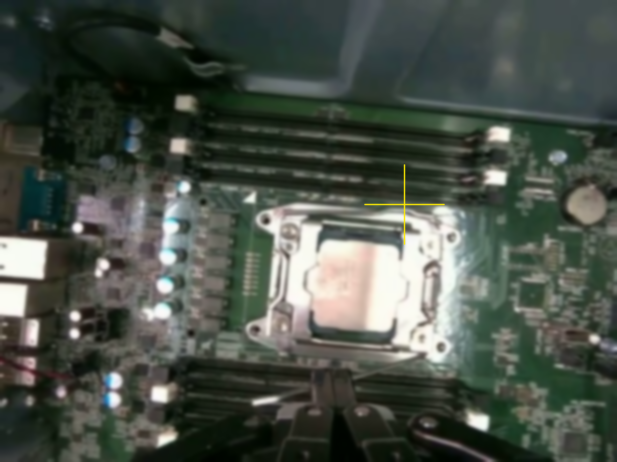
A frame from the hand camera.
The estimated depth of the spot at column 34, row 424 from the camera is 18.6 centimeters.
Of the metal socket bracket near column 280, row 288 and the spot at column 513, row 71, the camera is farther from the metal socket bracket near column 280, row 288.
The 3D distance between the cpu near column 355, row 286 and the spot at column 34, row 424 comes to 17.2 centimeters.
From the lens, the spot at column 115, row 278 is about 19.2 centimeters away.
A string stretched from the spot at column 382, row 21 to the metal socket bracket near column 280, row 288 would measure 12.2 centimeters.
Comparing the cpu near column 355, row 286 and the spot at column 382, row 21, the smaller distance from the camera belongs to the spot at column 382, row 21.
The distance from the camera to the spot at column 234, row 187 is 19.3 centimeters.
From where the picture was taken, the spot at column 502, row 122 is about 19.6 centimeters away.
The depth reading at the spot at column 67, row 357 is 19.0 centimeters.
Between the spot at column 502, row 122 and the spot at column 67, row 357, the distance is 25.2 centimeters.
